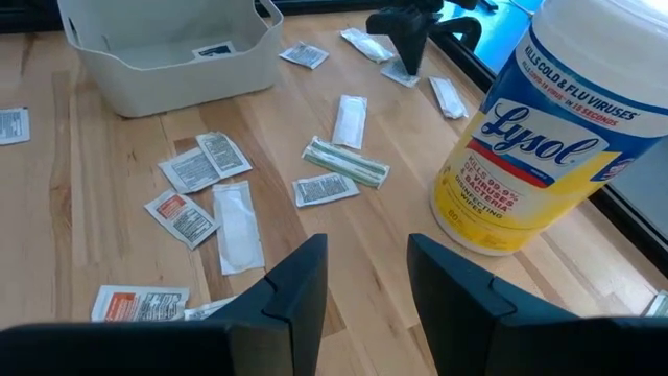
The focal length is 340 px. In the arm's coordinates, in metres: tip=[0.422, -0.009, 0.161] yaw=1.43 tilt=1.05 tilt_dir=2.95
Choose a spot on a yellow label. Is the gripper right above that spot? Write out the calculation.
Yellow label: at (527, 136)
Going straight down, the gripper lands at: (330, 364)
Offset right in the picture ≈ 0.114 m
Offset up in the picture ≈ 0.109 m
Picture right, in the arm's axes = (cos(yaw), sin(yaw)) = (cos(1.43), sin(1.43)) = (0.140, 0.990)
Picture up, in the arm's axes = (-sin(yaw), cos(yaw)) = (-0.990, 0.140)
Move = offset right × picture right + offset up × picture up = 0.114 × (0.140, 0.990) + 0.109 × (-0.990, 0.140) = (-0.092, 0.128) m
Target = tip + move = (0.422, -0.009) + (-0.092, 0.128) = (0.330, 0.119) m
Distance to move = √((-0.092)² + 0.128²) = 0.158 m
Lined up (within 0.02 m)? 0.158 ≥ 0.02, so no
